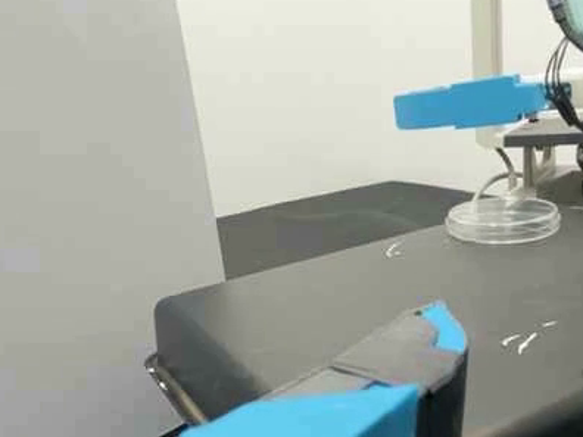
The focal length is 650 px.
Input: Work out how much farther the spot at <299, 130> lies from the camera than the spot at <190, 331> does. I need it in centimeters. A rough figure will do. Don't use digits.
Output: ninety-nine centimetres
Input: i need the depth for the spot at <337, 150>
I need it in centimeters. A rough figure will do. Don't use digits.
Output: one hundred forty-five centimetres
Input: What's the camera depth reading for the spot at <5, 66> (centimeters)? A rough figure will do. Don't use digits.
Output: forty-two centimetres
